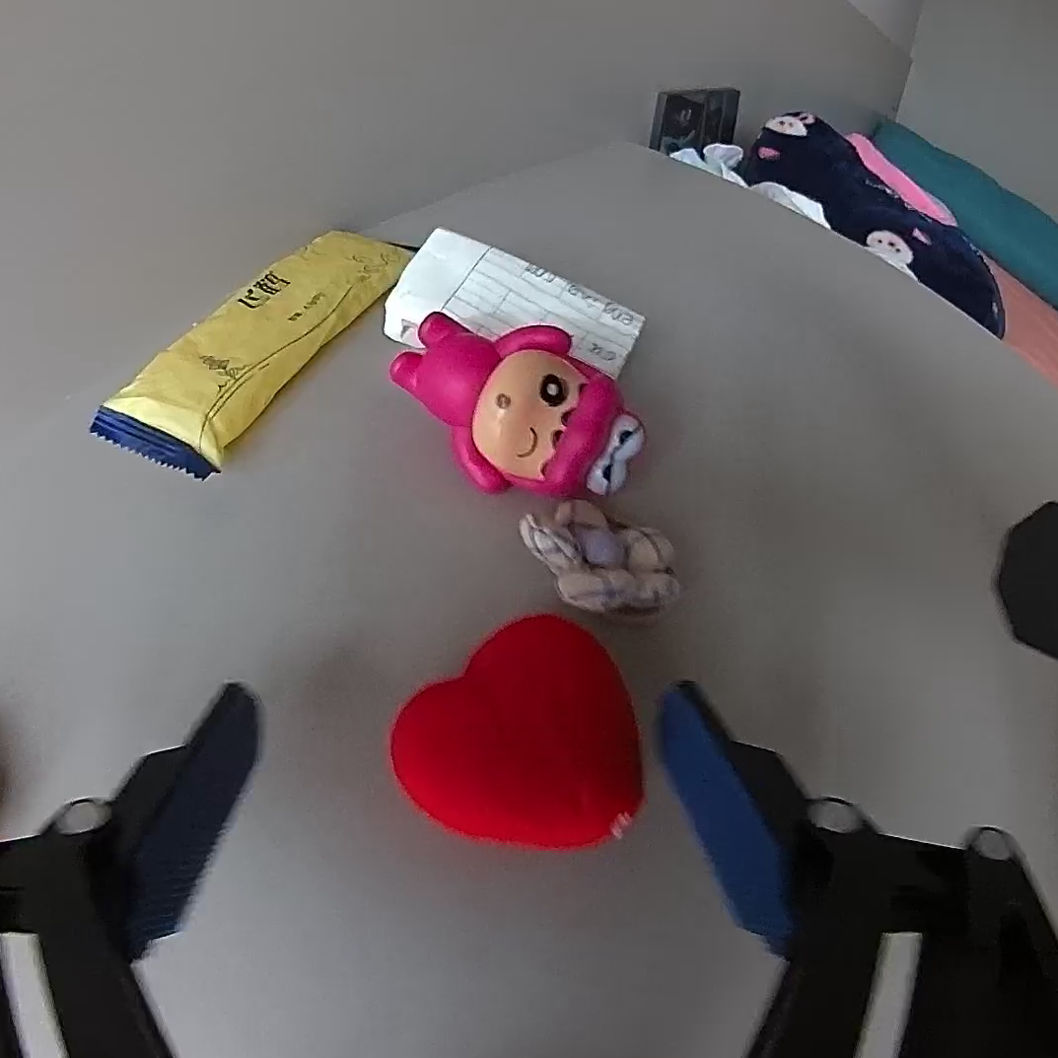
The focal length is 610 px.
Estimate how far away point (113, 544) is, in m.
0.150
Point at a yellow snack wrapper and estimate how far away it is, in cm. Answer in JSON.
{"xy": [203, 389], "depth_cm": 15.8}
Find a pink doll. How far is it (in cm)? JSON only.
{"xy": [537, 420], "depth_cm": 13.7}
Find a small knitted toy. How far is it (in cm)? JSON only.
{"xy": [608, 567], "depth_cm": 13.6}
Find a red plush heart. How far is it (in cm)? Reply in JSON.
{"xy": [521, 749], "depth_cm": 10.2}
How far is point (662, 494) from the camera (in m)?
0.166
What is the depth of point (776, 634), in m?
0.142
